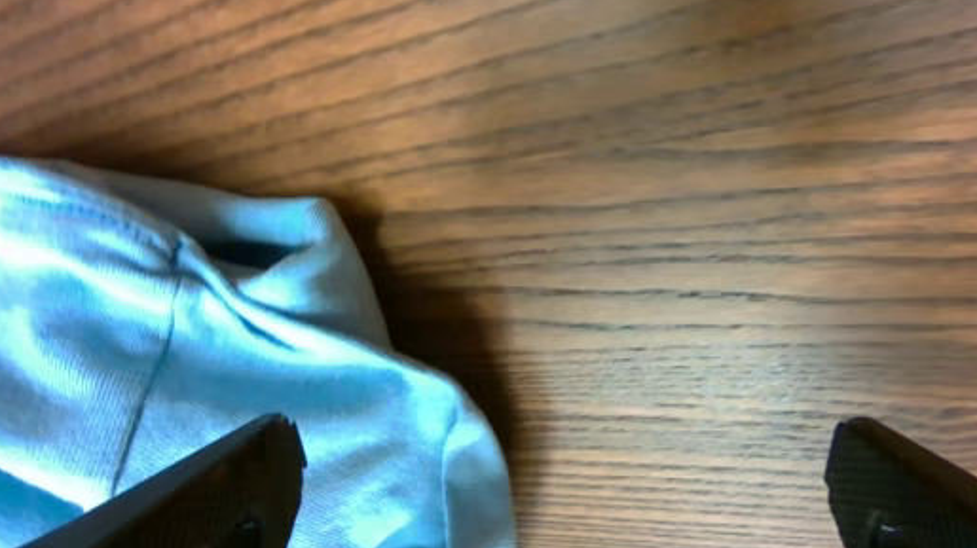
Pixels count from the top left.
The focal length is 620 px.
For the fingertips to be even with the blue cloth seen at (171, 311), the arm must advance 4.8 cm.
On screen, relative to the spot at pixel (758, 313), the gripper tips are lower.
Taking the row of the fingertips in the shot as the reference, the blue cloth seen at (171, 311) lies above it.
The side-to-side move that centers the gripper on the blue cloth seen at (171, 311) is 9.1 cm left.
